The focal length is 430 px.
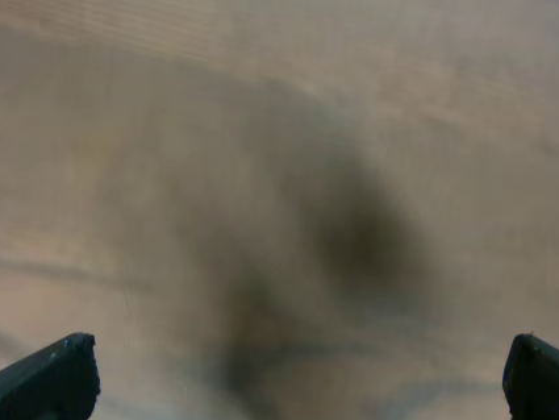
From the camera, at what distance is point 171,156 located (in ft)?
1.032

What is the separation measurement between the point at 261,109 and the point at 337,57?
0.282 ft

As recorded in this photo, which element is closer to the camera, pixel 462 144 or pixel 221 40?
pixel 462 144

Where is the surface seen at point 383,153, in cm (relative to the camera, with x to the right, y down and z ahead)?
(7.8, -4.3, 31.9)

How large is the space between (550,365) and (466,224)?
0.761ft

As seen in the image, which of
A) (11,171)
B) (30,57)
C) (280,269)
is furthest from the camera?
(30,57)

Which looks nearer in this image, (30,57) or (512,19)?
(30,57)

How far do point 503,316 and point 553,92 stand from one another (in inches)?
8.13

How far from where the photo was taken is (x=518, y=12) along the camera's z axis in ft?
1.284

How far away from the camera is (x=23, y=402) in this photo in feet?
0.240

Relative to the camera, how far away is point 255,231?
289 mm

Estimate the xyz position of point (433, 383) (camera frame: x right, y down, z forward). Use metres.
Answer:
(0.091, 0.102, 0.249)

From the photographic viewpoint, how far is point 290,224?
0.958ft

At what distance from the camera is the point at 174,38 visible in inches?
14.45

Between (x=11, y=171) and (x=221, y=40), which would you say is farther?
(x=221, y=40)

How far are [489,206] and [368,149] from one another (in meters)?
0.096

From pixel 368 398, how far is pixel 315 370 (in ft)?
0.113

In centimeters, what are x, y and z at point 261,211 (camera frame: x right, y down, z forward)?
(-1.2, 0.1, 29.6)

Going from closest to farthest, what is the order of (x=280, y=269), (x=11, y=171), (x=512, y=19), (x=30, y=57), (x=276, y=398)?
(x=276, y=398) → (x=280, y=269) → (x=11, y=171) → (x=30, y=57) → (x=512, y=19)

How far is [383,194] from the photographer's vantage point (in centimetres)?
30.4

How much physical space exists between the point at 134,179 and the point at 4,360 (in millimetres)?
133

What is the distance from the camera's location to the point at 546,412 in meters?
0.079

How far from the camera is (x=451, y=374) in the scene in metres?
0.251
